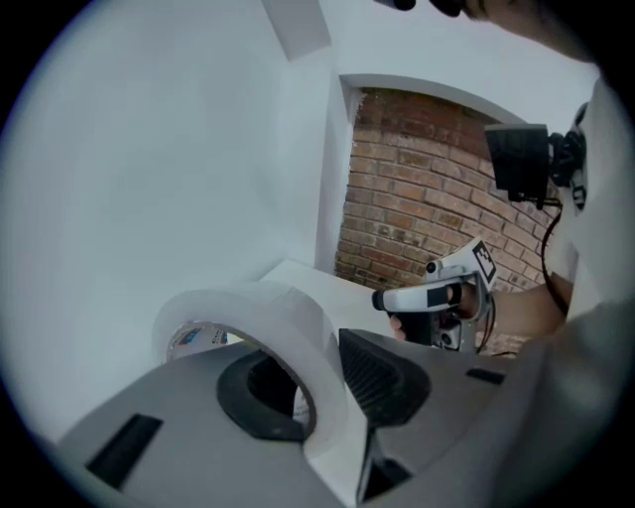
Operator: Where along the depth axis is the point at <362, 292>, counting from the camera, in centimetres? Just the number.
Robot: 50.6
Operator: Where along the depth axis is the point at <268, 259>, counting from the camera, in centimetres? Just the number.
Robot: 54.7
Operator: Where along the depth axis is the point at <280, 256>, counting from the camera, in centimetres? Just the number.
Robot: 60.4
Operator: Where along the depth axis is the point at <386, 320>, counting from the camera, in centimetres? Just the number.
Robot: 41.2
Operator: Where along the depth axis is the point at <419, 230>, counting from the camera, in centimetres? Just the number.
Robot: 53.9
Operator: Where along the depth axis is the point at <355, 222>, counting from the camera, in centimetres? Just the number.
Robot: 64.9
